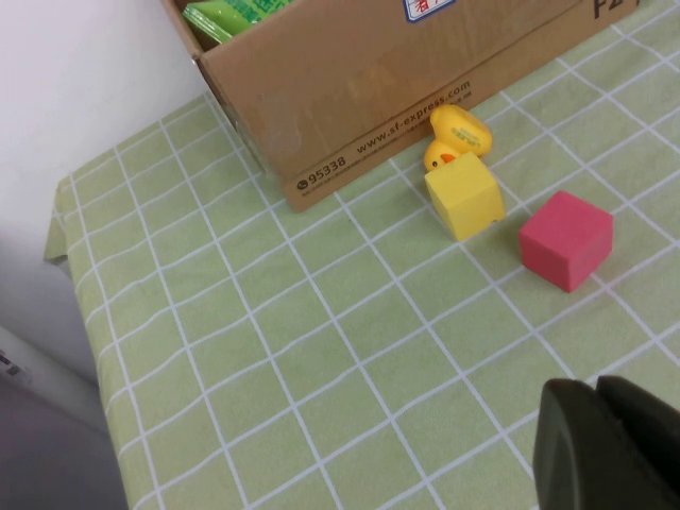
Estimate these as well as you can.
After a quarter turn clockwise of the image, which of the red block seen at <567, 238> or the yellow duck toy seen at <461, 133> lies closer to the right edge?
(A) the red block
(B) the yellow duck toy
B
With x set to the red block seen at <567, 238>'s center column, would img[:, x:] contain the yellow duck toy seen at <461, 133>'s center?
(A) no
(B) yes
A
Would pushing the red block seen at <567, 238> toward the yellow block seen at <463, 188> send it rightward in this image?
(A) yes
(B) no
B
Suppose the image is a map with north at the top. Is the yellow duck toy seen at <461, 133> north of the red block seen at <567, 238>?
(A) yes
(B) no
A
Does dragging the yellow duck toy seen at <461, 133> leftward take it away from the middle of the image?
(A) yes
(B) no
B
